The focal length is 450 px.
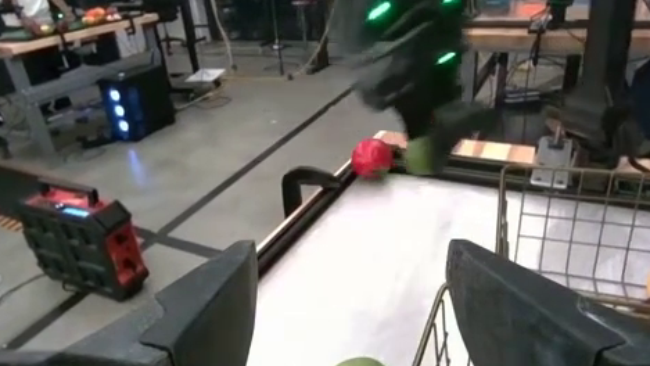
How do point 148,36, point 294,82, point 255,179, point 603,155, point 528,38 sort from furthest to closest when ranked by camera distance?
point 294,82, point 148,36, point 255,179, point 528,38, point 603,155

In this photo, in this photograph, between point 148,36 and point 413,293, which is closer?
point 413,293

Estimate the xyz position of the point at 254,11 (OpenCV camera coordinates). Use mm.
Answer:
(-821, -1976, 5153)

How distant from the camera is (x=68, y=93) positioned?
3230 millimetres

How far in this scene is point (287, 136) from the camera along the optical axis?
11.014 ft

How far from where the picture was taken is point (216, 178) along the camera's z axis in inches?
111.41

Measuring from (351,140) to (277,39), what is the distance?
7.786 feet

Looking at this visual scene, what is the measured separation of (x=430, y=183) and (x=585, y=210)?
0.229m

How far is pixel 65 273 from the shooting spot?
1888 millimetres

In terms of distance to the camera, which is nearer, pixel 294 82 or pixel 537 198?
pixel 537 198

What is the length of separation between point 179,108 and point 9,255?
2.231 meters

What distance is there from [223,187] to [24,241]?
108.7cm

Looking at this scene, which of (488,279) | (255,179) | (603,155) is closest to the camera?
(488,279)

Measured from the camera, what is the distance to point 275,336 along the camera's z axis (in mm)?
485

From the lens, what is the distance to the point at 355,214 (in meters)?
0.695

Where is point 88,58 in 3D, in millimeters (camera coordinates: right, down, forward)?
(-1935, -1012, 3579)

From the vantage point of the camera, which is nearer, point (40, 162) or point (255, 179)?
point (255, 179)

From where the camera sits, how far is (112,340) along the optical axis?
0.060m

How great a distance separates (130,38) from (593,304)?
4.184 m

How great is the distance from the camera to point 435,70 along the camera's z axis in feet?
1.437

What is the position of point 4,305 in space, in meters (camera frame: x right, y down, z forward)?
(-1.359, 0.521, 1.839)

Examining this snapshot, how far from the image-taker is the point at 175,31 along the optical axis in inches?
210.55

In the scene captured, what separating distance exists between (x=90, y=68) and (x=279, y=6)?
2341mm
